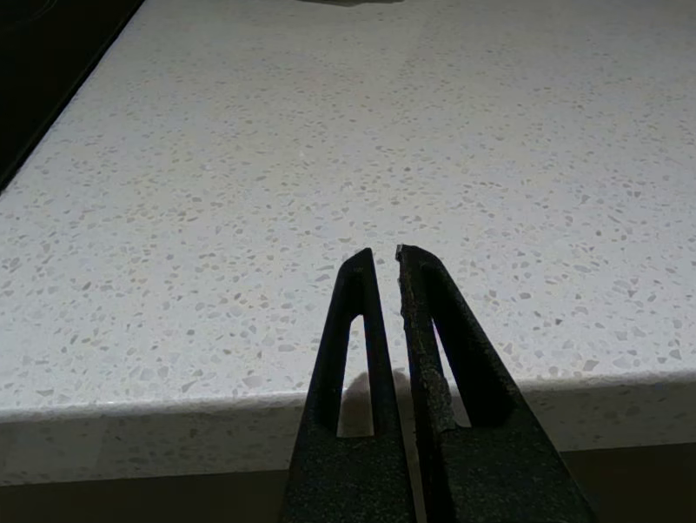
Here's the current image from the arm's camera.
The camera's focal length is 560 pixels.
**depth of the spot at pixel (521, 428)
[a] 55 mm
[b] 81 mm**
b

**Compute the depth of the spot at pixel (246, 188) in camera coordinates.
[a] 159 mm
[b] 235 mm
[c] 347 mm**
b

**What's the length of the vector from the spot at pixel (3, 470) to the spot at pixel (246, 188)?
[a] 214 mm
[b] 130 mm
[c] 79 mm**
b

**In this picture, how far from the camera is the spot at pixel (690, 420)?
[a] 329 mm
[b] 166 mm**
b

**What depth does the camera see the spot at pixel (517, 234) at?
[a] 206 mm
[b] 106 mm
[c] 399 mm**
a

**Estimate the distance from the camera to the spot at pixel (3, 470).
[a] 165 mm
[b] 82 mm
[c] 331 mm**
a

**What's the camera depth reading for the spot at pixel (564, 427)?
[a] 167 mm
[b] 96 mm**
a

